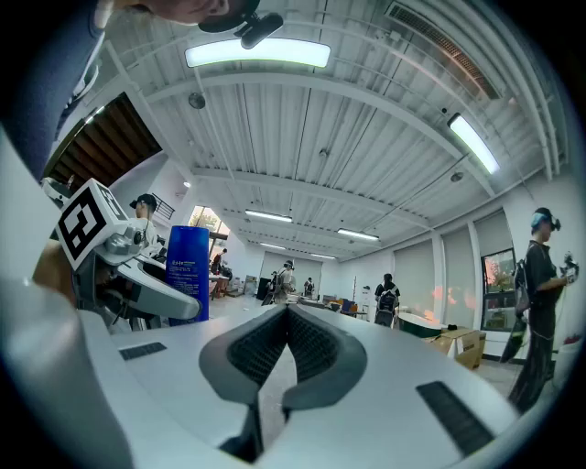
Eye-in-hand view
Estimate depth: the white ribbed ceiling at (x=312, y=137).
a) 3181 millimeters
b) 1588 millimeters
b) 1588 millimeters
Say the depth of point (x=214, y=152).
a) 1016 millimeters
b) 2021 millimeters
b) 2021 millimeters
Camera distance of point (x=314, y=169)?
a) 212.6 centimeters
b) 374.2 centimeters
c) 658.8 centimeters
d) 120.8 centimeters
a) 212.6 centimeters
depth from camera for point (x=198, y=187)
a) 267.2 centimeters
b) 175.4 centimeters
a) 267.2 centimeters
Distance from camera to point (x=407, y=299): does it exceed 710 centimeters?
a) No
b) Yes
a) No
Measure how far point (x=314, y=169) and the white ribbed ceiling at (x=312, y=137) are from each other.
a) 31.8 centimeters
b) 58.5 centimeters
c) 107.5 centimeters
b) 58.5 centimeters
